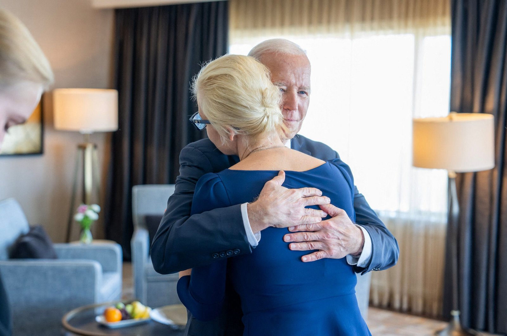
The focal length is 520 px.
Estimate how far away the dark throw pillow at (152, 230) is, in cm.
462.1
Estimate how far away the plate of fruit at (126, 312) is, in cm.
325.6
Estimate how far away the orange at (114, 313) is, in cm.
320.3
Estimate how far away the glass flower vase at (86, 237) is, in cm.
483.6
